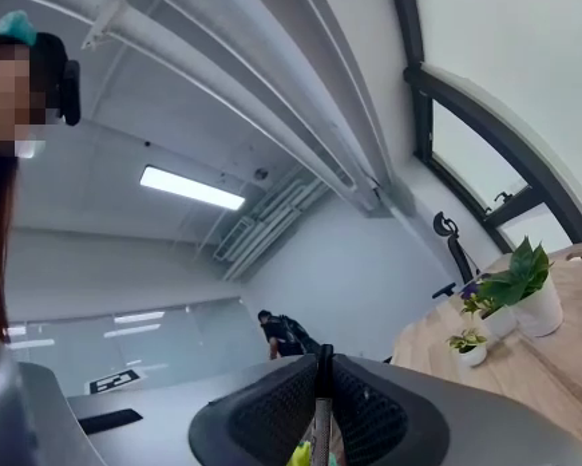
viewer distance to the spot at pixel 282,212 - 3.25 m
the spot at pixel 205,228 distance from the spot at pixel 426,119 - 3.38 m
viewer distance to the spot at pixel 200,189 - 2.20 m
